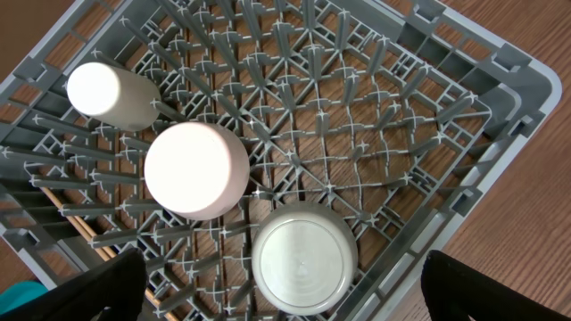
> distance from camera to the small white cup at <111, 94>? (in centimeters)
around 30cm
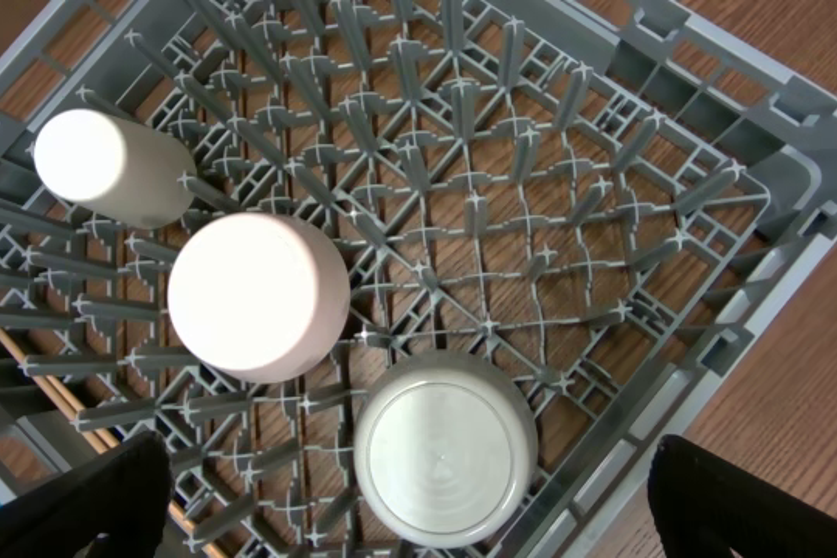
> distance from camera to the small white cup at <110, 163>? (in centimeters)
around 30cm
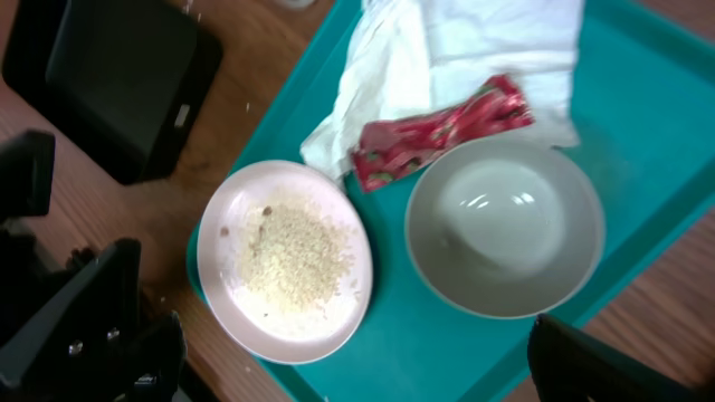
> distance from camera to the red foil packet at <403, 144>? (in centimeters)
around 26cm
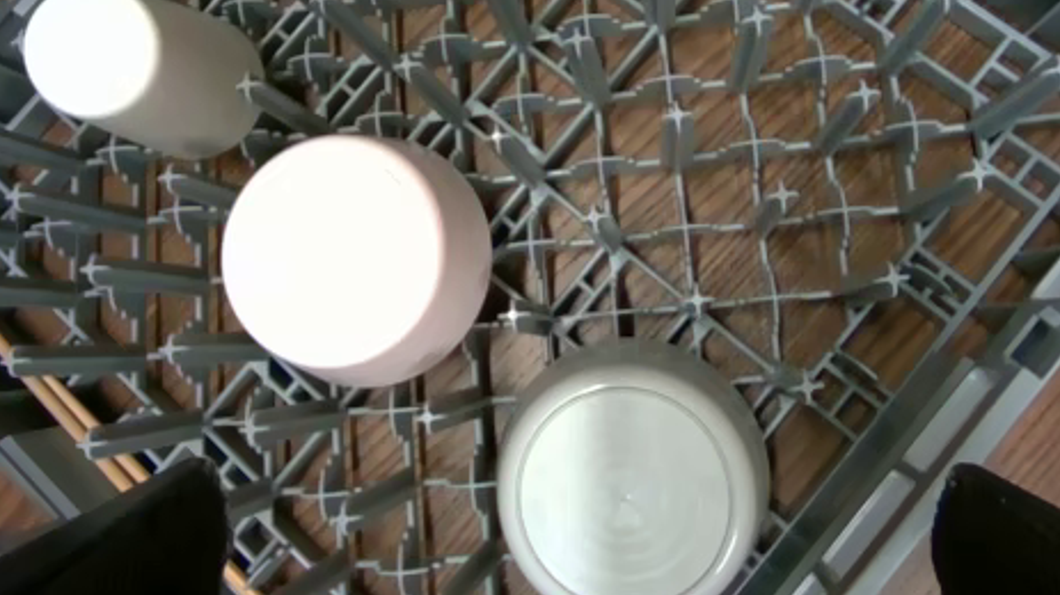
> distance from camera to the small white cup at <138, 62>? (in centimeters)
around 30cm
